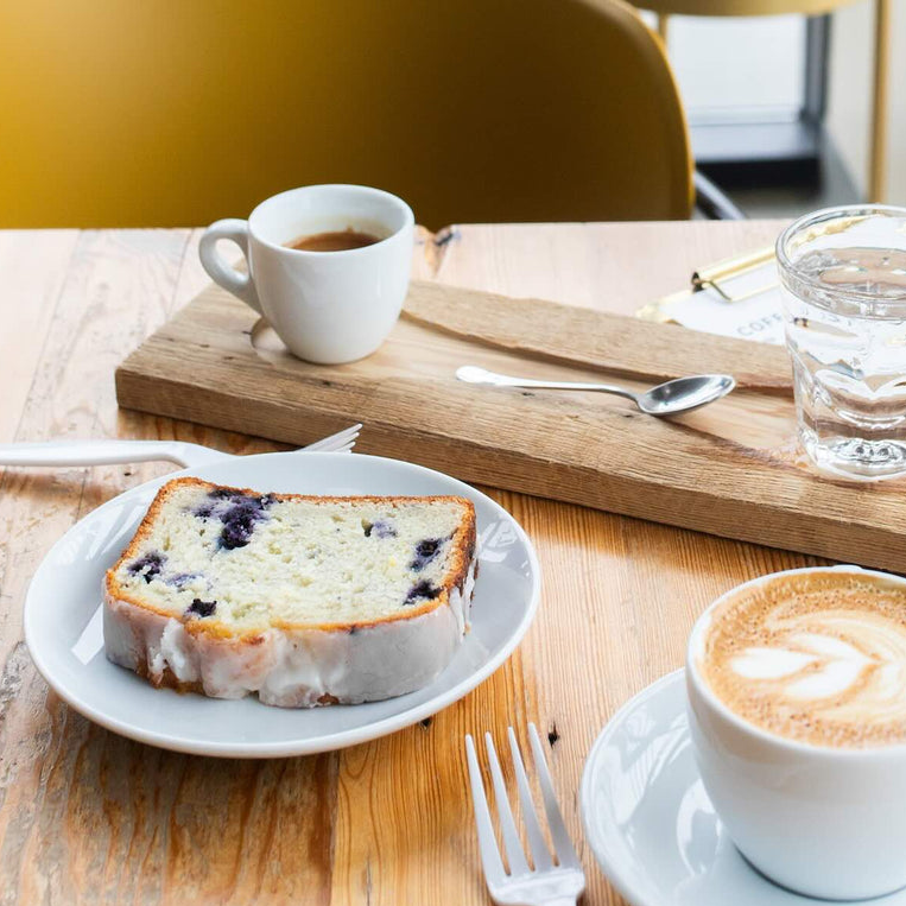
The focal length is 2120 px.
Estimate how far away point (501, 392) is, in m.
0.851
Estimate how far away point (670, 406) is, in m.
0.833
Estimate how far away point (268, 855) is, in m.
0.639
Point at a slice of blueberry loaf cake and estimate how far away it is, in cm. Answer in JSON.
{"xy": [293, 595], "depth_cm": 69.7}
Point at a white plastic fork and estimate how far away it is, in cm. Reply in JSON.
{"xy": [83, 450], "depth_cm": 81.7}
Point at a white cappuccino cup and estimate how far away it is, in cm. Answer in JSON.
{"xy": [850, 764], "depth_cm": 56.4}
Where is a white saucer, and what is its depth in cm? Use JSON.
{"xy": [252, 720], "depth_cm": 66.8}
